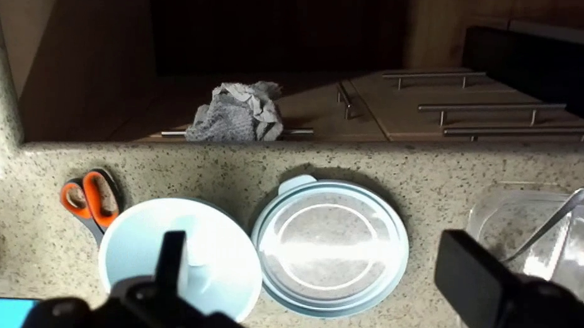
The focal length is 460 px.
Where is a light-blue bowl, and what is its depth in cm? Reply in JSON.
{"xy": [207, 260], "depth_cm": 57.9}
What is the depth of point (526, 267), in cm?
54.3
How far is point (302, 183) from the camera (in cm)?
52.6
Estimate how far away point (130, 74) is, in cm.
103.1
